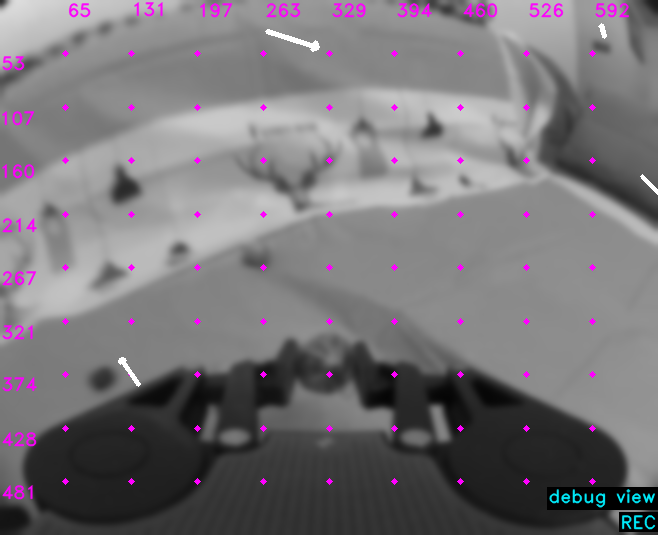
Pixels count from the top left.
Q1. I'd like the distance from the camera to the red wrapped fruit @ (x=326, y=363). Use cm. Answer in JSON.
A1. {"result_cm": 12.1}

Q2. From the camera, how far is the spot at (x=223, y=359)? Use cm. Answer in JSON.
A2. {"result_cm": 28.5}

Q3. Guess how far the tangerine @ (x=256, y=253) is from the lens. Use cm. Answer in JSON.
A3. {"result_cm": 40.3}

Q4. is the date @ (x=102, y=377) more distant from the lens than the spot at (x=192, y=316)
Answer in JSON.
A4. {"result": false}

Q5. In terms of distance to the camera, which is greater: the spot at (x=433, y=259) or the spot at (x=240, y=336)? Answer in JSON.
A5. {"result": "spot at (x=433, y=259)"}

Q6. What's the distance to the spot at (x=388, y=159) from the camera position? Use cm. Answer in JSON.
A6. {"result_cm": 56.8}

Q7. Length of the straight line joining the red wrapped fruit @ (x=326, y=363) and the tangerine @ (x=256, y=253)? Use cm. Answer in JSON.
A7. {"result_cm": 30.4}

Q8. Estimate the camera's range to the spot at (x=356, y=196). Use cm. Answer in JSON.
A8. {"result_cm": 55.9}

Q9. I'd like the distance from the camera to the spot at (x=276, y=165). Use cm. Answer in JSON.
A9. {"result_cm": 50.3}

